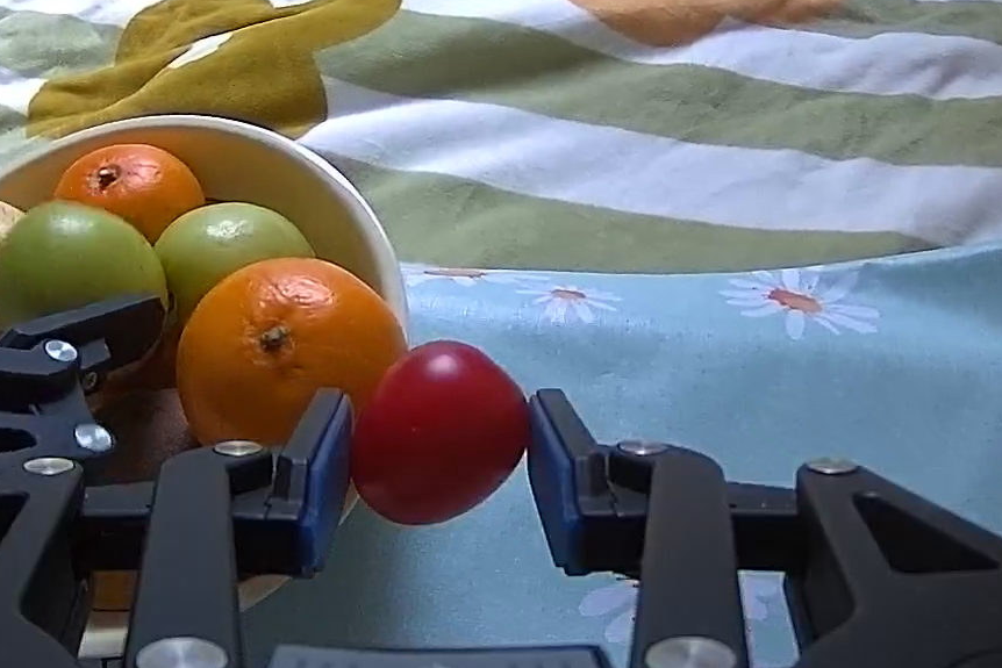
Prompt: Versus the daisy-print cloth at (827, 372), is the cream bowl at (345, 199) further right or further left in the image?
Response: left

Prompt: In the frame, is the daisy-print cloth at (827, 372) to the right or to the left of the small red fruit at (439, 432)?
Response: right

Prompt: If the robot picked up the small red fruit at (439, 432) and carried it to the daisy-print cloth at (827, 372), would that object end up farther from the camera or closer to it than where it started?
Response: farther

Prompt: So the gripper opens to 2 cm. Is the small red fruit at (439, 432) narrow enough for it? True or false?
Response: false

